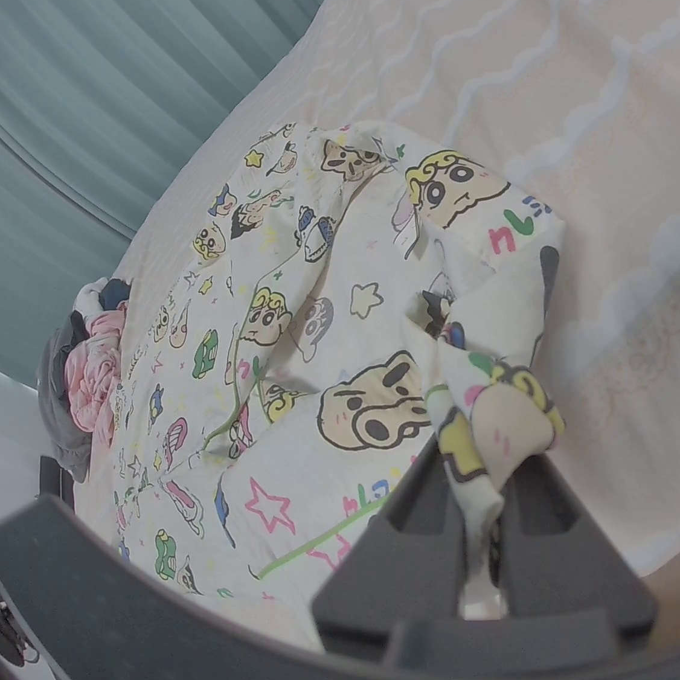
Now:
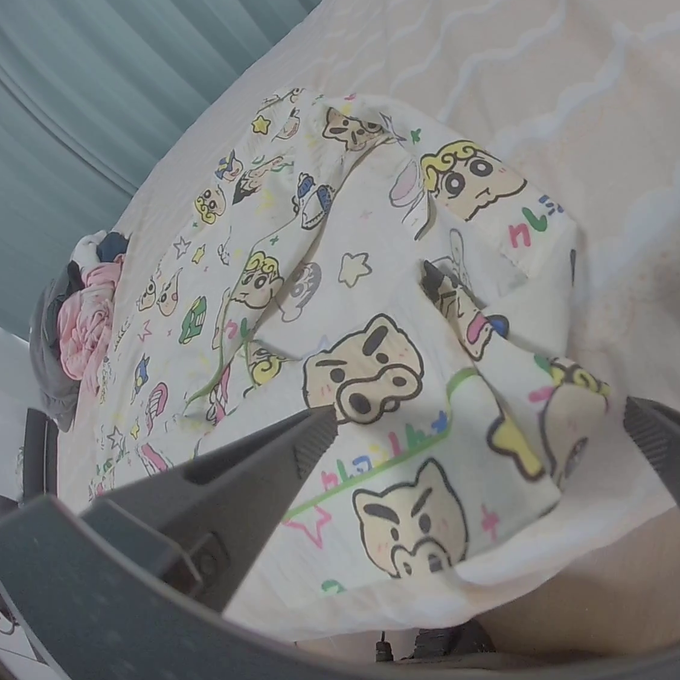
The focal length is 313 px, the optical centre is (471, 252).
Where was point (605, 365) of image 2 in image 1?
[645, 404]
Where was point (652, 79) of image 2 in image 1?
[660, 94]
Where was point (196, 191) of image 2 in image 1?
[194, 232]
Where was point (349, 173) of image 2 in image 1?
[350, 203]
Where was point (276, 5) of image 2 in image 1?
[261, 39]
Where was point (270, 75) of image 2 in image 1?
[261, 110]
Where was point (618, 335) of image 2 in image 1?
[656, 370]
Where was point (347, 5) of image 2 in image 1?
[333, 35]
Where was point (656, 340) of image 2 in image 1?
out of view
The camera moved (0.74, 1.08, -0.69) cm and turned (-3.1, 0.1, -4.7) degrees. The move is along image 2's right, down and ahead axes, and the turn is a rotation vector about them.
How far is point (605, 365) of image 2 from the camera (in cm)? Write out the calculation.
Match in image 1: (645, 404)
Lens distortion: too large to triangulate
Depth ≈ 10.1 cm
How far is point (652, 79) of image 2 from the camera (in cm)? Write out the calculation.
Match in image 1: (660, 94)
Lens distortion: too large to triangulate
Depth ≈ 13.4 cm
